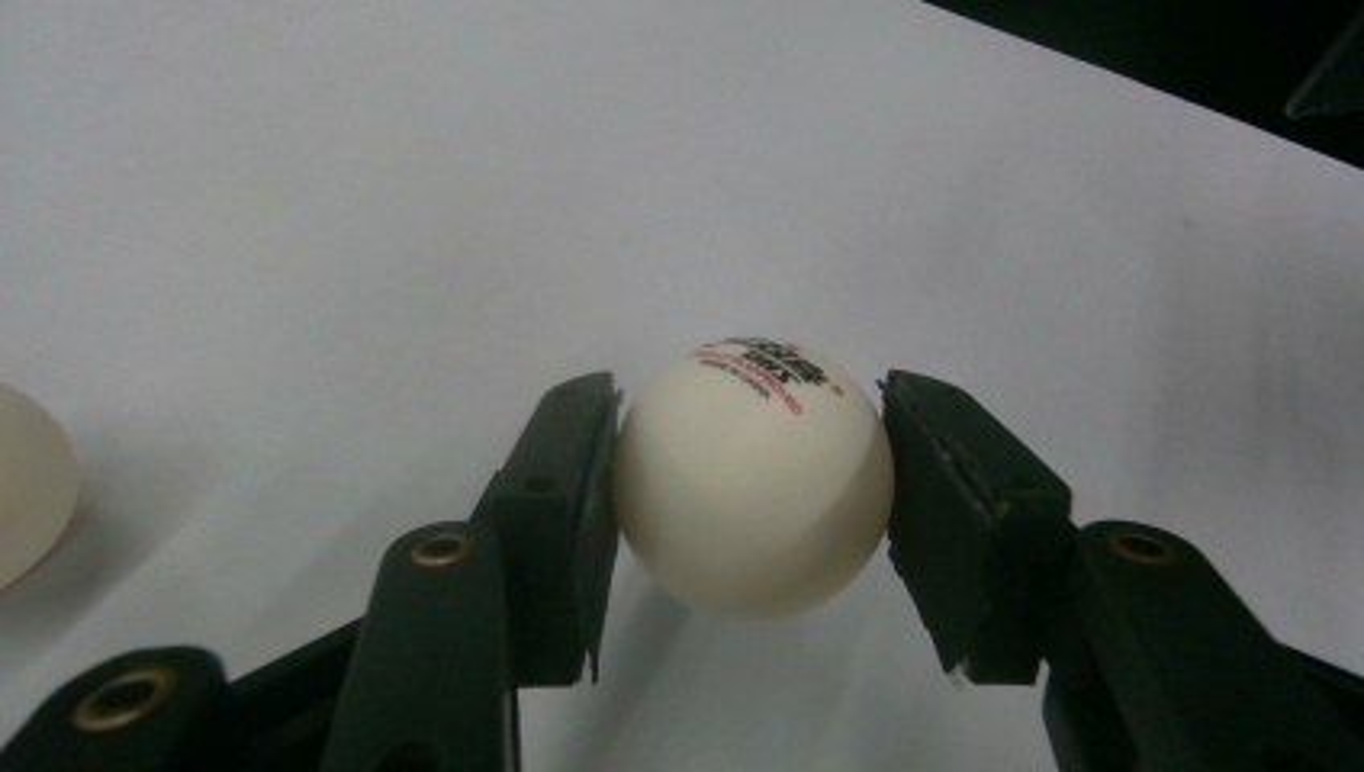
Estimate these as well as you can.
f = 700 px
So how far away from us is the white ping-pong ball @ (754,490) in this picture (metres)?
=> 0.072 metres.
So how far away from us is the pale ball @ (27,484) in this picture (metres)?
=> 0.108 metres.
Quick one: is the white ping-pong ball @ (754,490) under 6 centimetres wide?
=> Yes.
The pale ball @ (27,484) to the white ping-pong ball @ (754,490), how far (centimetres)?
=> 11.6 centimetres.
